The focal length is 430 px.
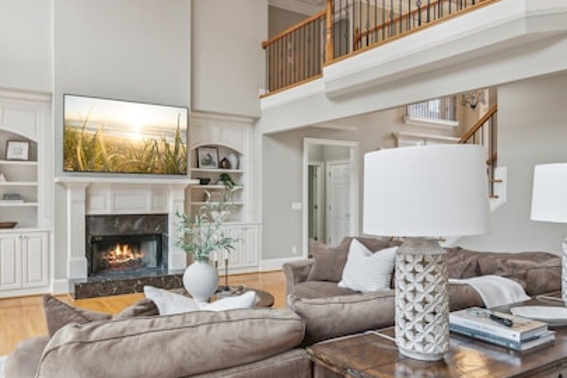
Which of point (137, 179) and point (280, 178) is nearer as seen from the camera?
point (137, 179)

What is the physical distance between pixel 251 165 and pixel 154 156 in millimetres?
1915

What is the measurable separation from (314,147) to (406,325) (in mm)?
8550

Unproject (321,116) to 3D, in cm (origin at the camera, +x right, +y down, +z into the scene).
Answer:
(50, -100, 613)

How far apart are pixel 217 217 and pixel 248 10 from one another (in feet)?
12.1

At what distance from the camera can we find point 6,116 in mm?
5270

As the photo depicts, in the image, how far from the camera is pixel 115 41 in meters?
5.80

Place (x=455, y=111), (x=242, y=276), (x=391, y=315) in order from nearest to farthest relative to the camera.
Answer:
(x=391, y=315), (x=242, y=276), (x=455, y=111)

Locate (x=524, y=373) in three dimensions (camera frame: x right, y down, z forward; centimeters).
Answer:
(72, 56, 139)

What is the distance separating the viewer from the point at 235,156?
7.53 metres

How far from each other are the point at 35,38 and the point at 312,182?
20.9 ft

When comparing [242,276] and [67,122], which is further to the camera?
[242,276]

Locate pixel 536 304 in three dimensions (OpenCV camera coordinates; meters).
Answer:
(1.20, 0.56, 2.20)

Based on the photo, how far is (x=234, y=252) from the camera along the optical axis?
7.05 meters

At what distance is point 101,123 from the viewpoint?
5.62 metres

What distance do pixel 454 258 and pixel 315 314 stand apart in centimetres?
207

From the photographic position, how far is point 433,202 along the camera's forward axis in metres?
1.34

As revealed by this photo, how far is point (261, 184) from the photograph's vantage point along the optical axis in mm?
7446

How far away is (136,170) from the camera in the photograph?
5.96 metres

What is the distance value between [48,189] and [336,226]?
591cm

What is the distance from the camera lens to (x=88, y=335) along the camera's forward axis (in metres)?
1.27

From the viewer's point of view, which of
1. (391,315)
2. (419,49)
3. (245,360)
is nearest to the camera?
(245,360)
